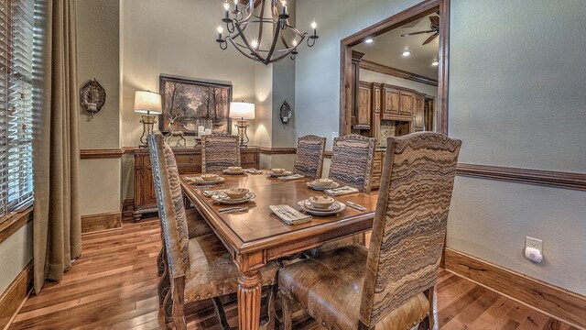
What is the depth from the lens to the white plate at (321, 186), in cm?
177.8
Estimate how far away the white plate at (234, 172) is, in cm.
244.3
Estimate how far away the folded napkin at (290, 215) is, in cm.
119.3
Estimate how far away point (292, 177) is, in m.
2.227
